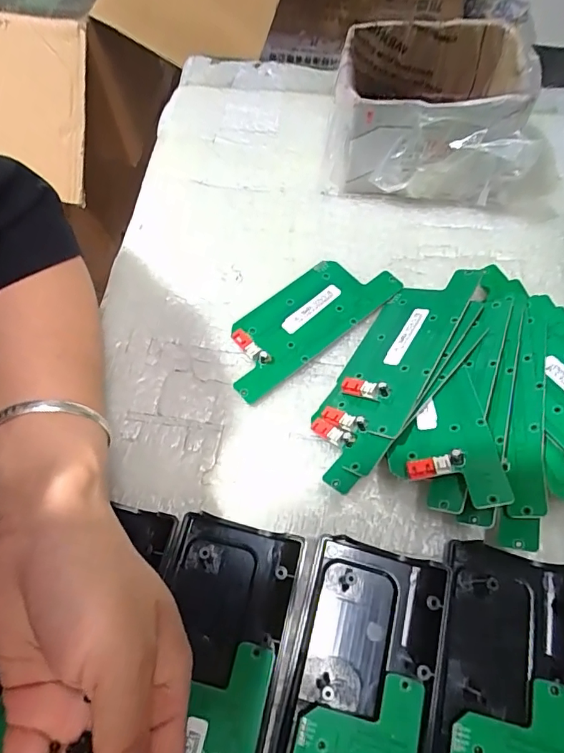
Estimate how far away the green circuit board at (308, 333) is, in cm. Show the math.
Edge pixels: (234, 389), (386, 271)
Actual size ≈ 13.1 cm
Size in pixels = √((386 - 234)² + (389 - 271)²) = 192 px
Focal length ≈ 480 px
Distance from the camera = focal length · actual size / size in pixels = 480 · 13.1 / 192 = 32.8 cm
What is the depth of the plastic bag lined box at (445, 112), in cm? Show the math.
Edge pixels: (334, 94), (539, 94)
Actual size ≈ 15.5 cm
Size in pixels = 539 - 334 = 205 px
Distance from the camera = focal length · actual size / size in pixels = 480 · 15.5 / 205 = 36.3 cm
